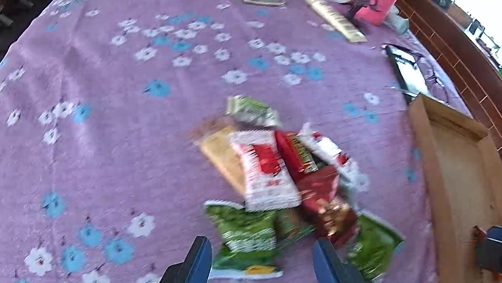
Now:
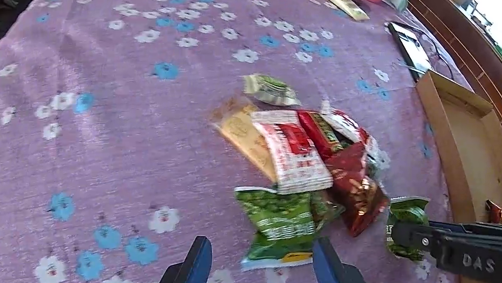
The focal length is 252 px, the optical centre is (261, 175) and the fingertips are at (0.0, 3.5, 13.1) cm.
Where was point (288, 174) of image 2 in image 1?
[257, 192]
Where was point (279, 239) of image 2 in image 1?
[239, 251]
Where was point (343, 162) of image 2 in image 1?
[314, 183]
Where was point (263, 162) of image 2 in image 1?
[236, 179]
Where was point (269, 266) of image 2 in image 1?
[234, 277]
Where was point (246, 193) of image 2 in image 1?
[215, 207]
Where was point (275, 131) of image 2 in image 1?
[249, 151]
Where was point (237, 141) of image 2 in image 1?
[215, 158]
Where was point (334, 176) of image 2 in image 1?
[302, 197]
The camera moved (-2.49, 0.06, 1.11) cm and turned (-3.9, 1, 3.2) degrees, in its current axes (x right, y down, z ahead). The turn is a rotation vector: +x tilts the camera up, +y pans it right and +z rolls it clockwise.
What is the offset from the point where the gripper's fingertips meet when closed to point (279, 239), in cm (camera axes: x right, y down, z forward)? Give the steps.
In image 1: (239, 251)
Lens distortion: small
Without the rotation = (239, 251) rotated by (3.9, -1, -3.2) degrees = (239, 234)
Disparity in x = 239 - 279 = -40 px
Pixels from centre = 239 - 261 = -22 px
Depth = (focal length * move right - pixels from centre * move ahead) / disparity = (252 * (-2.49) - (-22) * 1.11) / (-40) = (-627.48 - (-24.42)) / (-40) = -603.06 / (-40) = 15.1 cm
Right of the camera = (x - centre x) * depth / focal length = (279 - 261) * 15.1 / 252 = 1.1 cm
Down from the camera = (y - centre y) * depth / focal length = (239 - 175) * 15.1 / 252 = 3.8 cm
From the fingertips = (right, down, depth) - fingertips = (1.1, 3.8, 15.1) - (0.0, 3.5, 13.1) = (1.1, 0.3, 2.0) cm
Would the fingertips close on that exact spot? no
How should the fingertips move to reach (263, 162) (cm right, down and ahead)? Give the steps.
In image 1: (236, 179)
Lens distortion: small
Without the rotation = (236, 179) rotated by (3.9, -1, -3.2) degrees = (231, 163)
Disparity in x = 231 - 263 = -32 px
Pixels from centre = 231 - 261 = -30 px
Depth = (focal length * move right - pixels from centre * move ahead) / disparity = (252 * (-2.49) - (-30) * 1.11) / (-32) = (-627.48 - (-33.3)) / (-32) = -594.18 / (-32) = 18.6 cm
Right of the camera = (x - centre x) * depth / focal length = (263 - 261) * 18.6 / 252 = 0.1 cm
Down from the camera = (y - centre y) * depth / focal length = (162 - 175) * 18.6 / 252 = -1.0 cm
From the fingertips = (right, down, depth) - fingertips = (0.1, -1.0, 18.6) - (0.0, 3.5, 13.1) = (0.1, -4.5, 5.5) cm
Would the fingertips close on that exact spot? no
